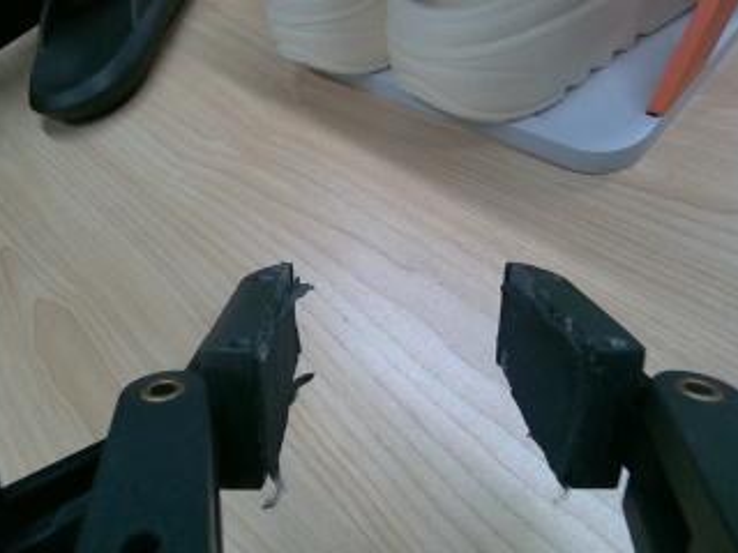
Give me the range from the camera to pixel (377, 220).
(A) 6.5cm (B) 23.0cm (C) 12.2cm (D) 3.5cm
Answer:
B
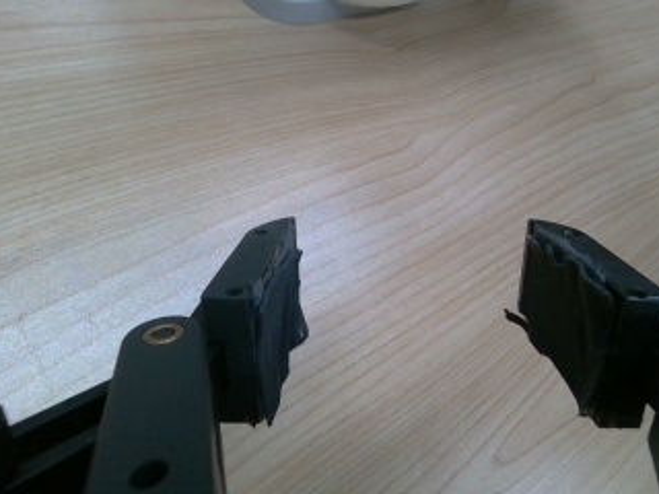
Give me the range from the camera to pixel (458, 268).
(A) 37.9cm (B) 18.6cm (C) 9.2cm
Answer:
B
